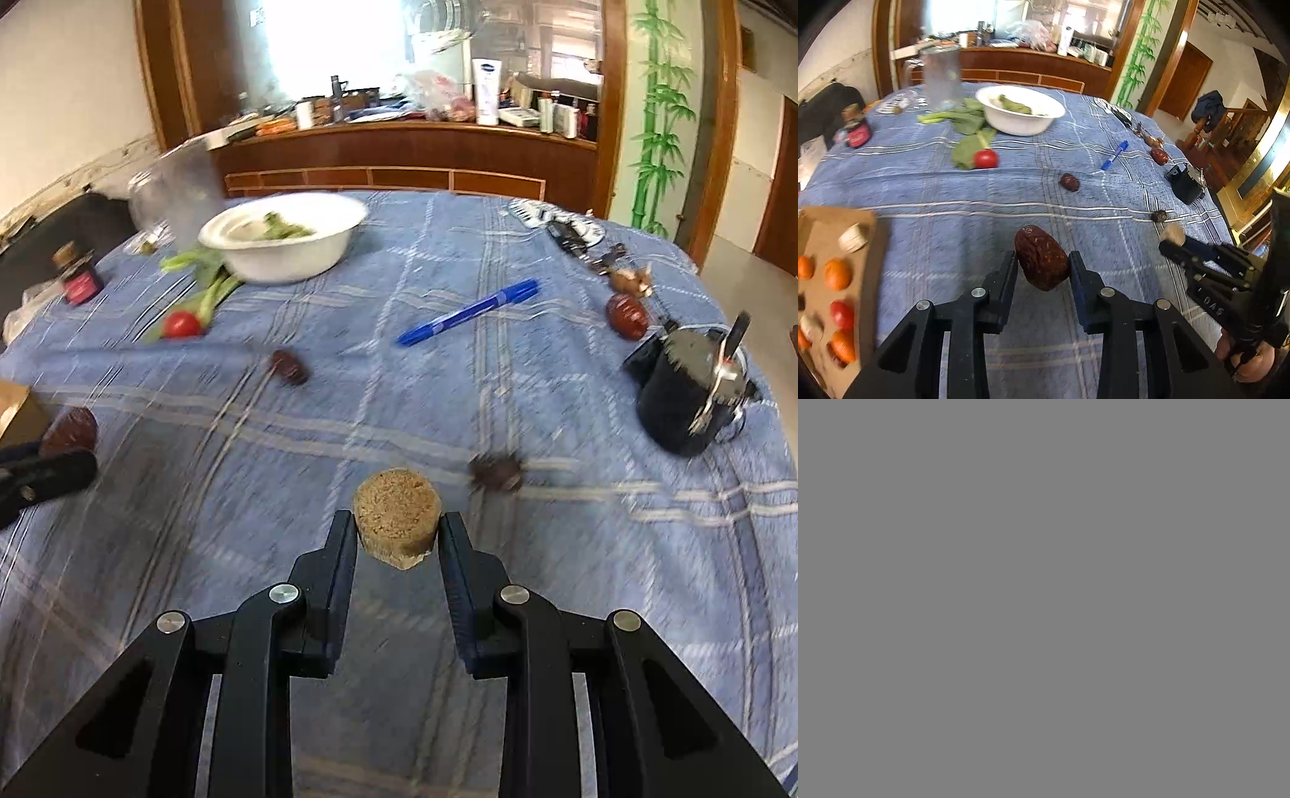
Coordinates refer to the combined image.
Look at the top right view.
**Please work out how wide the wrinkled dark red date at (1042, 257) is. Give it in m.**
0.028 m

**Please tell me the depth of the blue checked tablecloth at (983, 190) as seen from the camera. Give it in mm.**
220 mm

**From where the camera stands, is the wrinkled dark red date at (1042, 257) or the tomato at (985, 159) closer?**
the wrinkled dark red date

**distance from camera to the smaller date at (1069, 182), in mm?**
239 mm

